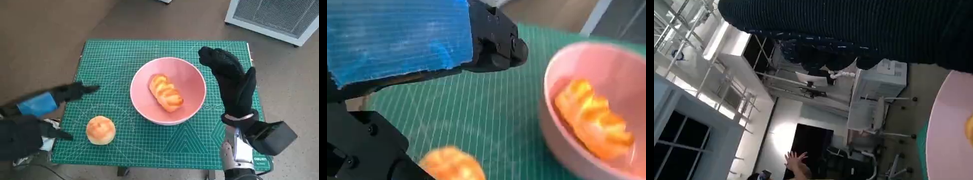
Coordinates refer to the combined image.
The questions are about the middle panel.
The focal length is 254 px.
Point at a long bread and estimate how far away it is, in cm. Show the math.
Position in the image: (593, 120)
Opposite edges: (565, 86), (622, 154)
Size in pixels = √((622 - 565)² + (154 - 86)²) = 89 px
Real size ≈ 10.4 cm
Distance = focal length · real size / size in pixels = 254 · 10.4 / 89 = 29.7 cm
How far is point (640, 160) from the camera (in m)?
0.31
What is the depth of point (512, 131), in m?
0.35
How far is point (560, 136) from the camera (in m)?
0.25
